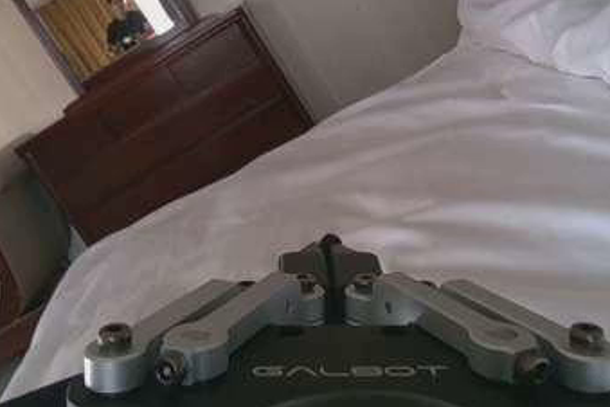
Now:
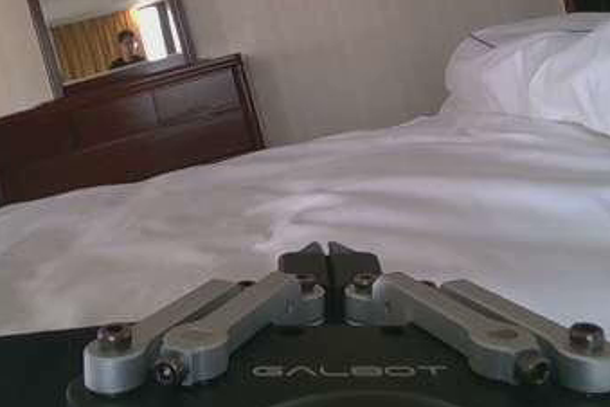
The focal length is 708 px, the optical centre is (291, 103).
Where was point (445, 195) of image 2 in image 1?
[518, 223]
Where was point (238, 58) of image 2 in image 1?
[240, 12]
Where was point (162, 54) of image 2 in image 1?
[165, 21]
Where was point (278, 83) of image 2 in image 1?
[282, 18]
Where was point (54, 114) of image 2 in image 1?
[86, 114]
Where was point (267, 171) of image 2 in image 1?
[327, 173]
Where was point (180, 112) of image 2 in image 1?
[202, 78]
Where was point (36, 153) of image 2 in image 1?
[81, 156]
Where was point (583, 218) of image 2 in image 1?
out of view
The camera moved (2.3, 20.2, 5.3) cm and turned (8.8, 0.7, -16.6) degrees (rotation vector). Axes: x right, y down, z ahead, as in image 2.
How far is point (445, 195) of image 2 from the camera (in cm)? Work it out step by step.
In image 1: (518, 223)
Lens distortion: small
Without the rotation = (518, 223) rotated by (-8.8, -0.7, 16.6) degrees = (457, 399)
Parallax in y = 399 - 195 = 204 px
Pixels from centre = 399 - 103 = 296 px
Depth = (focal length · move down - pixels from centre · move ahead) / parallax = (708 · 20.2 - 296 · 5.3) / 204 = (14301.6 - 1568.8) / 204 = 12732.8 / 204 = 62.4 cm
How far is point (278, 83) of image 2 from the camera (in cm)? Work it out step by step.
In image 1: (282, 18)
Lens distortion: small
Without the rotation = (282, 18) rotated by (-8.8, -0.7, 16.6) degrees = (282, 125)
Parallax in y = 125 - 83 = 42 px
Pixels from centre = 125 - 103 = 22 px
Depth = (focal length · move down - pixels from centre · move ahead) / parallax = (708 · 20.2 - 22 · 5.3) / 42 = (14301.6 - 116.6) / 42 = 14185 / 42 = 337.7 cm
